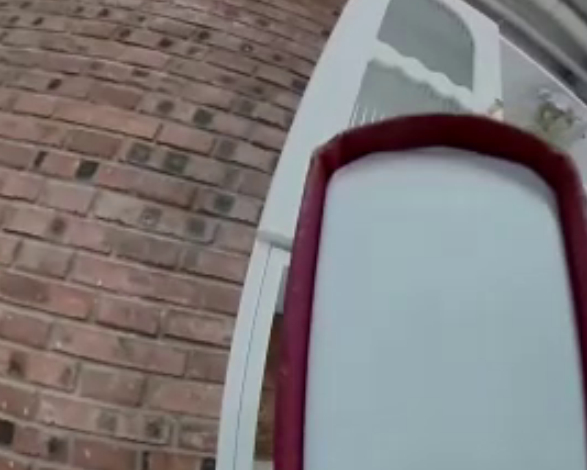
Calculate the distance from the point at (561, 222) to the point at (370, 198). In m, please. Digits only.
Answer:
0.040
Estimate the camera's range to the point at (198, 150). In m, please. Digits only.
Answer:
0.734
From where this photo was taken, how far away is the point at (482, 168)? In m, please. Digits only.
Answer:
0.062
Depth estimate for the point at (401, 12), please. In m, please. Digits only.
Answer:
0.540
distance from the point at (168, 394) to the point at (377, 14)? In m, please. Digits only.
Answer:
0.690
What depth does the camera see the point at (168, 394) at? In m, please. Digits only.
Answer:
0.544
